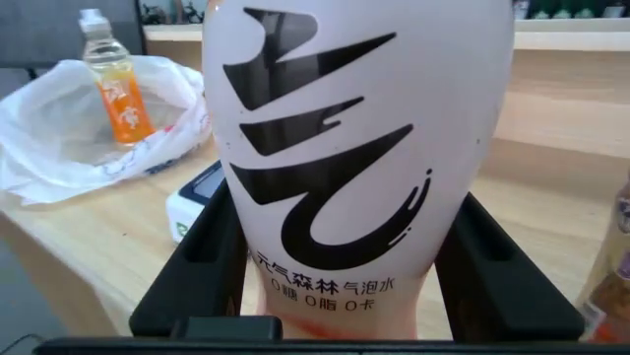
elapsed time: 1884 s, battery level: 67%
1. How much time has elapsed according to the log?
1884 s
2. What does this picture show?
A white bottle with bold black lettering is held up close between the dark jaws of a gripper, above a light wooden surface.
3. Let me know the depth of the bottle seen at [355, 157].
The depth is 6.4 centimetres.
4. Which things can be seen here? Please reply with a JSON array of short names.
["white bottle with black lettering", "black gripper jaws", "orange-labelled bottle", "white plastic bag", "white device with dark screen", "partly visible bottle at right", "light wooden surface", "wooden shelf"]
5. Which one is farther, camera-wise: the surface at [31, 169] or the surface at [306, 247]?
The surface at [31, 169] is further away.
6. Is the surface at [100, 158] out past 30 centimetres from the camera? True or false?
True.
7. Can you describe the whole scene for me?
A white drink bottle with a large black character and smaller Chinese text fills the middle of the view, between two black gripper jaws. Behind it is a light wooden surface with a white plastic bag, an orange-labelled bottle with a white cap, and a small white device with a dark screen. Another bottle is partly visible at the right edge, and a wooden shelf runs along the back.
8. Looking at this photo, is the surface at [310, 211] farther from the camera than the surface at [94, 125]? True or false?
False.
